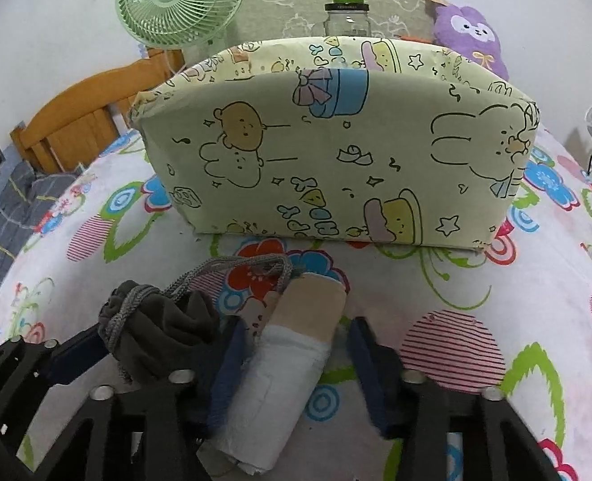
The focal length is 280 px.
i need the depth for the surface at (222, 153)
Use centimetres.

around 11.9 cm

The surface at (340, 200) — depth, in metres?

around 0.133 m

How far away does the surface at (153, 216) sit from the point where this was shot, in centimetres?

around 20.4 cm

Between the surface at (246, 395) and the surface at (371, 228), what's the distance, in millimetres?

around 102 mm

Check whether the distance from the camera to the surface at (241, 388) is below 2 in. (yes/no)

no

